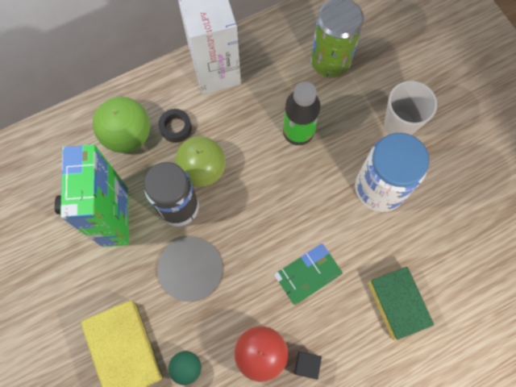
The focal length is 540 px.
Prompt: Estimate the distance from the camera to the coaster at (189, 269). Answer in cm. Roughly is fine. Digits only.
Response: 79

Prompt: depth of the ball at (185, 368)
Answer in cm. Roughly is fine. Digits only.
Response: 71

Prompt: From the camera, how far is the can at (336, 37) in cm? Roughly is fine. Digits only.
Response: 77

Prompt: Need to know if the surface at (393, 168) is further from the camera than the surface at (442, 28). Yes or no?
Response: no

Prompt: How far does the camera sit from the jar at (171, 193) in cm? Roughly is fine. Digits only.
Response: 69

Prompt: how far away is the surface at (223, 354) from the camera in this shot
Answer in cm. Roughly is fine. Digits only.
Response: 76

